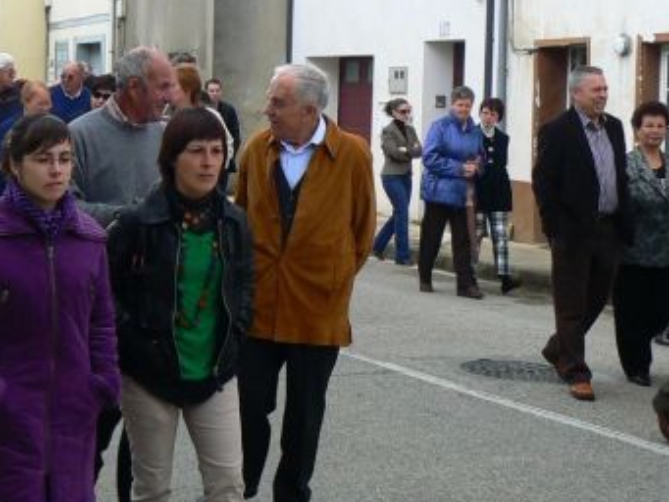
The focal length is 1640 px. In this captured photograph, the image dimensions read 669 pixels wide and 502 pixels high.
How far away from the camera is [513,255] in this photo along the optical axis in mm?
17846

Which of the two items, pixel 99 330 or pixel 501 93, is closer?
pixel 99 330

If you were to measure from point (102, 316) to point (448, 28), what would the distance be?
1731cm

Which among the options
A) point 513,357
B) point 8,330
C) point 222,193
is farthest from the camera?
point 513,357

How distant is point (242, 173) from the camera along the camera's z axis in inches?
251

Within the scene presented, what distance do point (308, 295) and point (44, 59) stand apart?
3547cm

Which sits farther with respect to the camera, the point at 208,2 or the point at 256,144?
the point at 208,2

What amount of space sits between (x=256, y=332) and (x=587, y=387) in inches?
148

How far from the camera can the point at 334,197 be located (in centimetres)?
626

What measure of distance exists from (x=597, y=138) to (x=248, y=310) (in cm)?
474

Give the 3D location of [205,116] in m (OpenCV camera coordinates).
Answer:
(-0.43, -0.44, 5.38)

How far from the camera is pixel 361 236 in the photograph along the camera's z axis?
6388mm

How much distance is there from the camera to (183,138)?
5336mm

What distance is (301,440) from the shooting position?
6.37 metres

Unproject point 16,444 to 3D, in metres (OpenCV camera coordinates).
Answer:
(-0.91, 0.56, 4.68)

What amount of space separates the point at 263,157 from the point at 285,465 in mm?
1228

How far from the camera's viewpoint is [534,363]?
35.5ft

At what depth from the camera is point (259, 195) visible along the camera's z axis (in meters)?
6.29

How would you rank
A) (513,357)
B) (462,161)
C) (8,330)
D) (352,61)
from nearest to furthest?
(8,330) < (513,357) < (462,161) < (352,61)

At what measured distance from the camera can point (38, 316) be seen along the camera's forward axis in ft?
15.3

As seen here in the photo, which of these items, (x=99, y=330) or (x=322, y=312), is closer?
(x=99, y=330)

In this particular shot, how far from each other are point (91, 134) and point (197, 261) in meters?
1.05

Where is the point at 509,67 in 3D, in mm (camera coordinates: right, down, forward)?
(2161, -2276, 20452)
